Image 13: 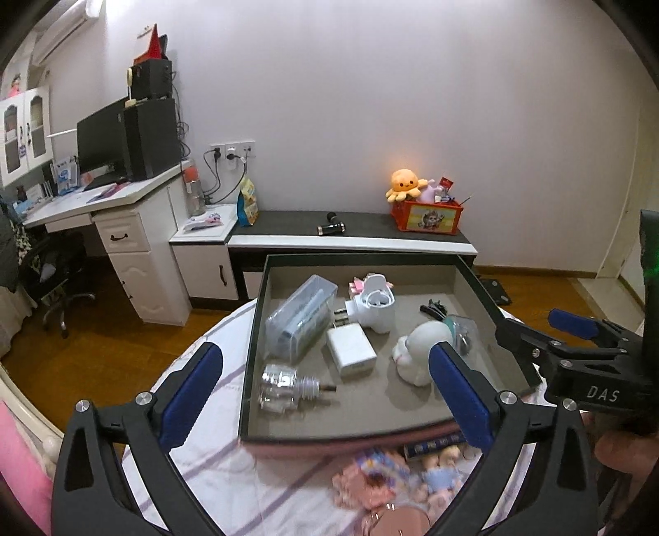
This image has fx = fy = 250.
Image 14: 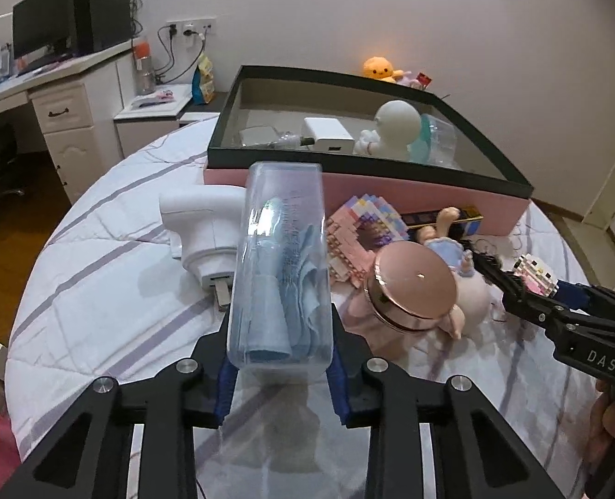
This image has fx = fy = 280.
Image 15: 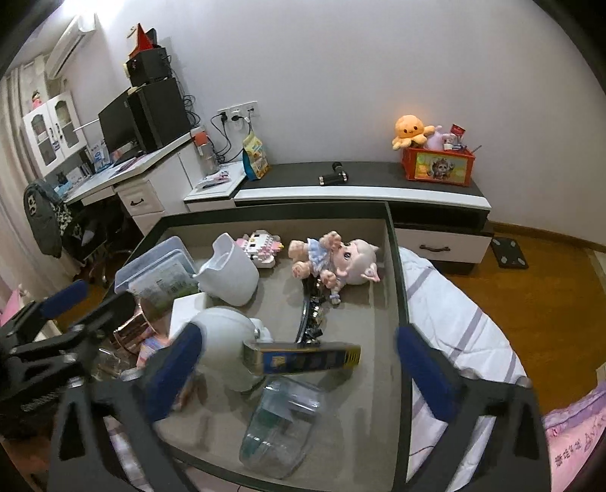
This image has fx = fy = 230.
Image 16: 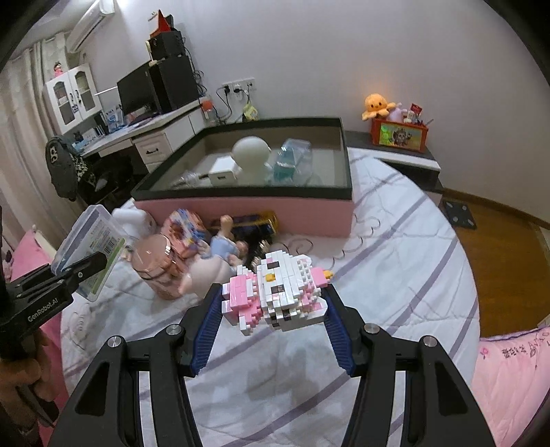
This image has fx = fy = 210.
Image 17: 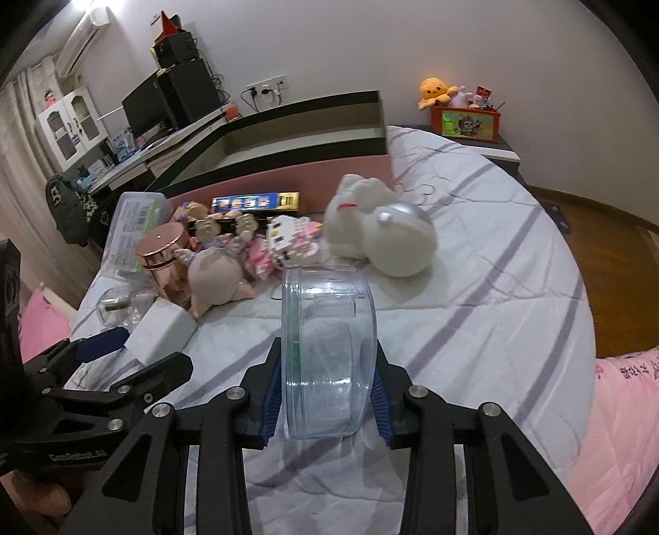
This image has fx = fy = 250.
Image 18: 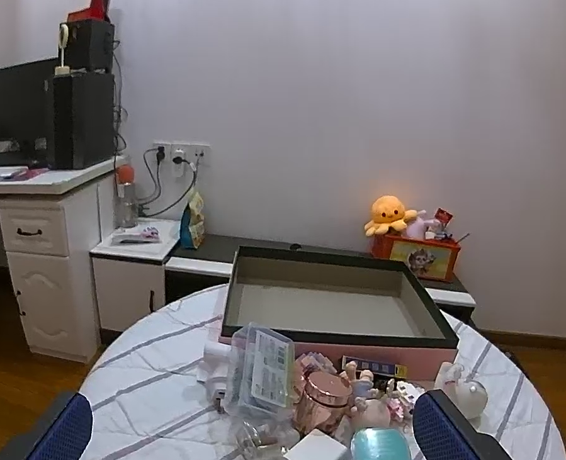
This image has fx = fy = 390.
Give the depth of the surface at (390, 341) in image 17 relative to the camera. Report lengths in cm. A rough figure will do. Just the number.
12

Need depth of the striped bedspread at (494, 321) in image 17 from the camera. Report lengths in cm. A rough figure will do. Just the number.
11

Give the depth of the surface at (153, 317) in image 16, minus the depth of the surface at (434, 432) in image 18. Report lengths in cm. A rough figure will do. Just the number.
9

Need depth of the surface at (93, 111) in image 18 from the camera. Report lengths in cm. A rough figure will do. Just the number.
131

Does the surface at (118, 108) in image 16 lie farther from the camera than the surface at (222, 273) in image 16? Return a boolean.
True

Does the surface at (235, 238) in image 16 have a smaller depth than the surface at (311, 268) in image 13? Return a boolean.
True

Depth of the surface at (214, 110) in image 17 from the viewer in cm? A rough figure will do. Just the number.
110

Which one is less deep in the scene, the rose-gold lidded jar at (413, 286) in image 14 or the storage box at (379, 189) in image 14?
rose-gold lidded jar

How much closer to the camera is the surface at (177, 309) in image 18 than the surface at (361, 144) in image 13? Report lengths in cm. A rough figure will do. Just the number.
64

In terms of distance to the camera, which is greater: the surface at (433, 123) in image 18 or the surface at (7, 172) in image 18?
surface at (433, 123) in image 18

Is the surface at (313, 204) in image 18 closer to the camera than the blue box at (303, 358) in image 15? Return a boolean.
False

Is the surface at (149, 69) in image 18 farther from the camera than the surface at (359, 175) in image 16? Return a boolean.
True

